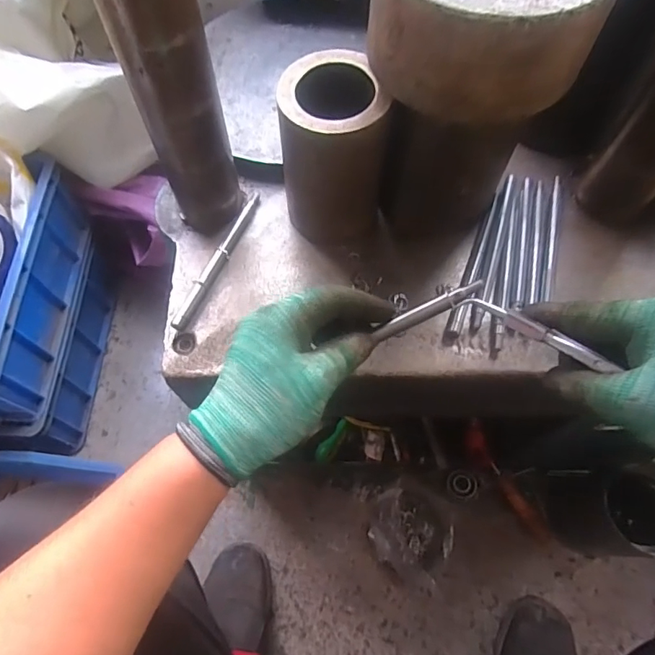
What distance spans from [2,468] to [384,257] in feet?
2.044

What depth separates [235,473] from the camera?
0.280m

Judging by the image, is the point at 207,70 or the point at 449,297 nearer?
the point at 449,297

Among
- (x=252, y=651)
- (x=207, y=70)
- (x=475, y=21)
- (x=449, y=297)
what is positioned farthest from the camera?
(x=252, y=651)

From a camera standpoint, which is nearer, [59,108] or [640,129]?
[640,129]

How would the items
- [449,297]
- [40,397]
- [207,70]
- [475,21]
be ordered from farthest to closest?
1. [40,397]
2. [207,70]
3. [449,297]
4. [475,21]

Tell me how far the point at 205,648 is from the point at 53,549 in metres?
0.188

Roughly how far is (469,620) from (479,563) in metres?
0.084

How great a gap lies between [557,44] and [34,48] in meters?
0.741

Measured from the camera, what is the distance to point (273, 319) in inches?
11.68

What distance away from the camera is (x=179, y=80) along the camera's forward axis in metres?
0.342

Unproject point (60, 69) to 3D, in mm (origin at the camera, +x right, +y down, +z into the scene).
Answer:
(-374, -359, 662)

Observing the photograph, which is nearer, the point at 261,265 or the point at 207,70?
the point at 207,70

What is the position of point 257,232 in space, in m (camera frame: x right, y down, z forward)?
(-0.071, -0.094, 0.477)

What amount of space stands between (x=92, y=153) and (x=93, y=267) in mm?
196

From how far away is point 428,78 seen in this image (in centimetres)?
31.4

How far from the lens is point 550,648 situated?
0.644m

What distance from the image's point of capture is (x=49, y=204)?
712mm

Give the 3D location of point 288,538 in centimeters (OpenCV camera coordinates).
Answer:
(-6.4, 34.2, 74.8)

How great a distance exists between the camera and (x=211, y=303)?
44.2 centimetres

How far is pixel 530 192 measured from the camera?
1.602ft

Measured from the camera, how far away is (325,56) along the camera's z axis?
383 mm

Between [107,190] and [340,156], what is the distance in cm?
61.0
